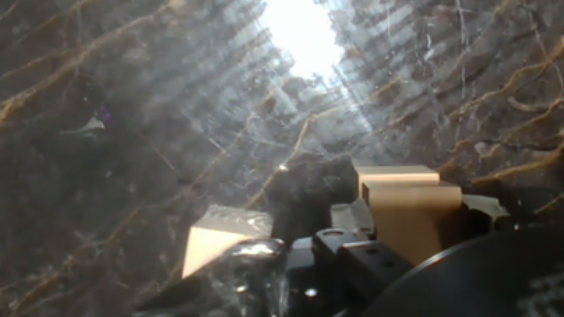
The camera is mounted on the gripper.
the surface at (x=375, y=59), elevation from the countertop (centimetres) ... 0
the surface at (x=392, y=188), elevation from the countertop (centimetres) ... 6
